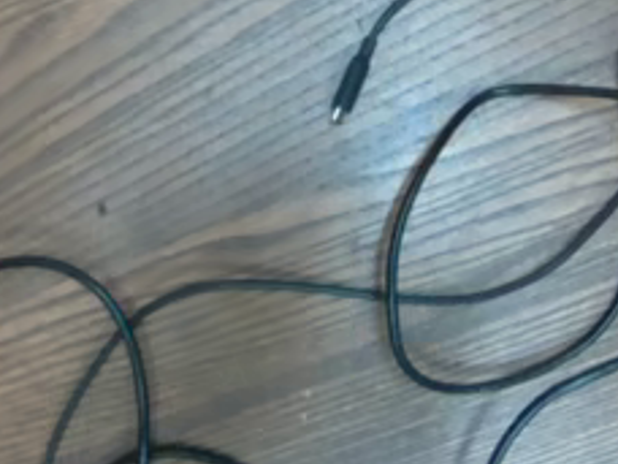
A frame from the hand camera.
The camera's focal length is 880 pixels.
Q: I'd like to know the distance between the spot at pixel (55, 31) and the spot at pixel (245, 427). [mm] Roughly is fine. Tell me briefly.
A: About 200 mm, straight-line.
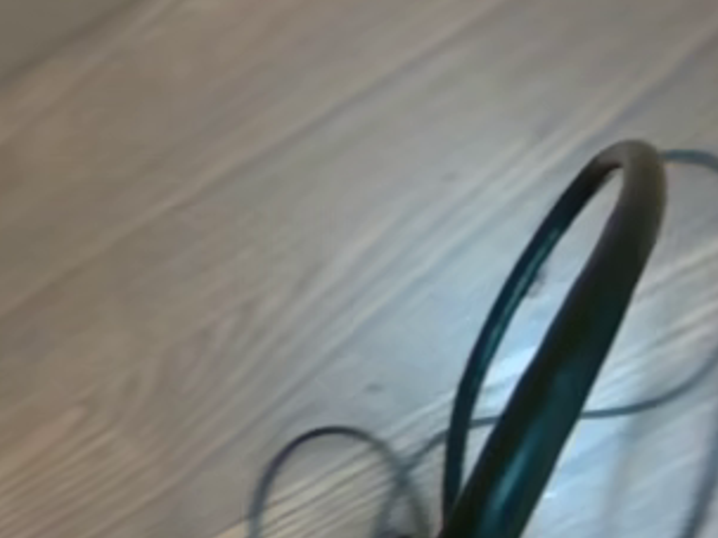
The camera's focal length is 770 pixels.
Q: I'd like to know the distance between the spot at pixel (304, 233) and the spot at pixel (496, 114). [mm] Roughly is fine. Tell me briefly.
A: About 151 mm, straight-line.
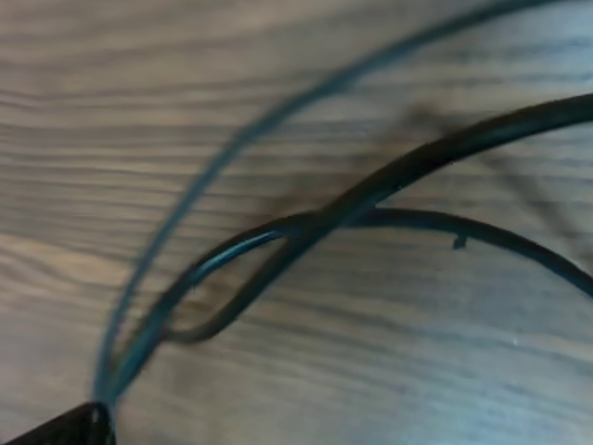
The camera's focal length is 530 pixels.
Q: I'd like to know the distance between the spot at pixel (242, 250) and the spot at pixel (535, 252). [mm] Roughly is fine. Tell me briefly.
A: About 94 mm, straight-line.
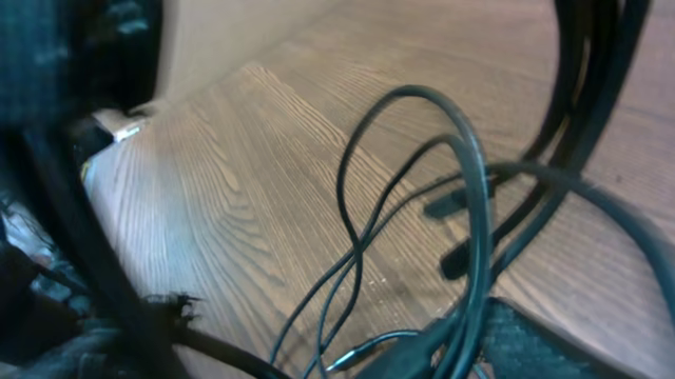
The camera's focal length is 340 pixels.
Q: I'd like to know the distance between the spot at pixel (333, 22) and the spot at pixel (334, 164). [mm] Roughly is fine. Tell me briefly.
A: About 522 mm, straight-line.
